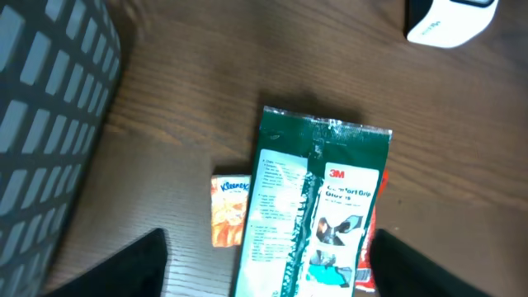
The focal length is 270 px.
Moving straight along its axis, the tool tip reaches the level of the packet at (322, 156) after 18.0 cm.
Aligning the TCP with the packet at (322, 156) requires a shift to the right.
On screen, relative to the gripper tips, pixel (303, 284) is lower.
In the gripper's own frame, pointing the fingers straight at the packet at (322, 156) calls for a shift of 6.0 cm right and 6.0 cm down.
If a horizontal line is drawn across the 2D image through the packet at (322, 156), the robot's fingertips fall below it.
